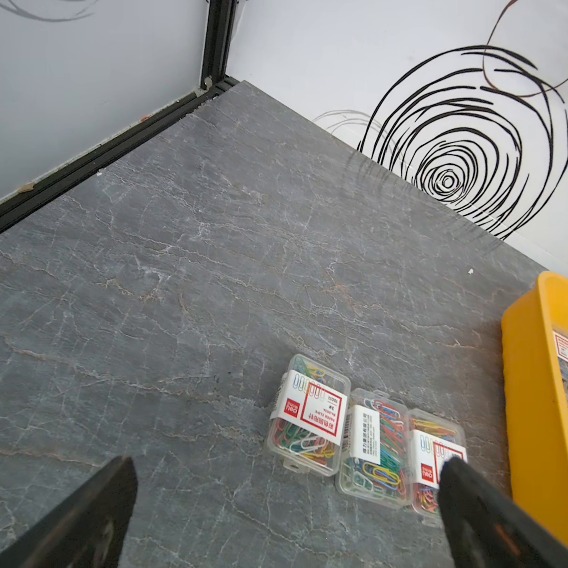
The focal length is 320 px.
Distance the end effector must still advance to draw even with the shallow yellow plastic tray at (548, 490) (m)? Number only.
0.084
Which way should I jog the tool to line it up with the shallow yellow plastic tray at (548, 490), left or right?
right
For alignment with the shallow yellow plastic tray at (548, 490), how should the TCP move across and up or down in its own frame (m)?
right 0.193; down 0.143
